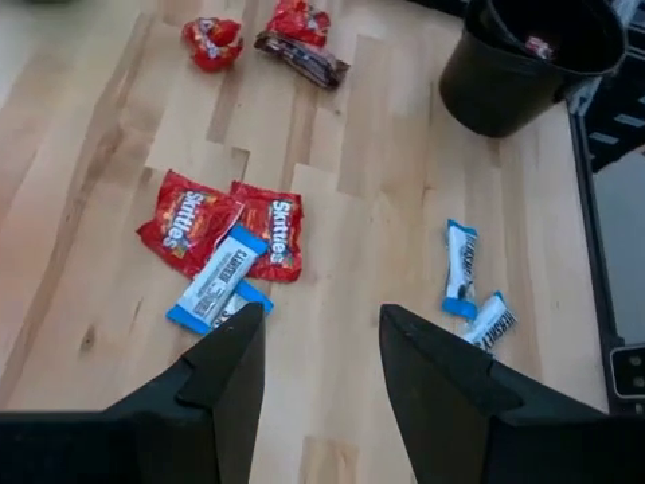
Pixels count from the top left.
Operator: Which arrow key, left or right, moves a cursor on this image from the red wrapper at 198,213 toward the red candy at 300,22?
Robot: right
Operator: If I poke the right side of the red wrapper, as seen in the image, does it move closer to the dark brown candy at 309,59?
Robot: no
